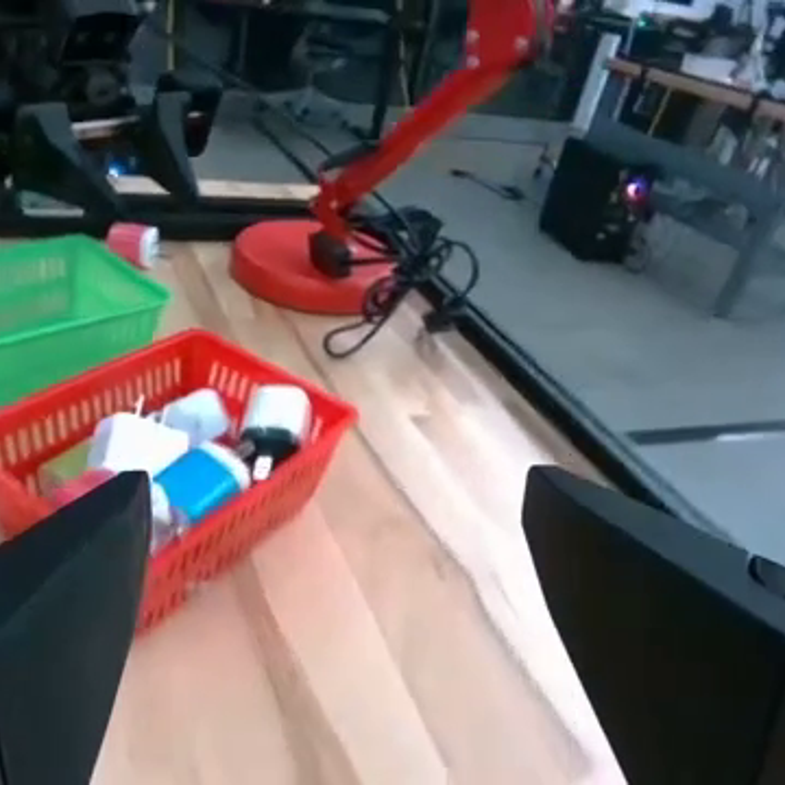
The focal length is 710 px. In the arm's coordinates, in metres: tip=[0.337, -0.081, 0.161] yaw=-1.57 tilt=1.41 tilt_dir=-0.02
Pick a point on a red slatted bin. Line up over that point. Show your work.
Red slatted bin: at (27, 432)
Where the gripper would land: below the image
Error right in the image ≈ -0.119 m
Error up in the image ≈ 0.186 m
Image right, in the arm's axes = (cos(yaw), sin(yaw)) = (cos(-1.57), sin(-1.57)) = (0.001, -1.000)
Image up, in the arm's axes = (-sin(yaw), cos(yaw)) = (1.000, 0.001)
Move = error right × image right + error up × image up = -0.119 × (0.001, -1.000) + 0.186 × (1.000, 0.001) = (0.186, 0.119) m
Goal = tip + move = (0.337, -0.081) + (0.186, 0.119) = (0.523, 0.038) m
Length of the move = √(0.186² + 0.119²) = 0.221 m
Already lined up (within 0.02 m)? 0.221 ≥ 0.02, so no
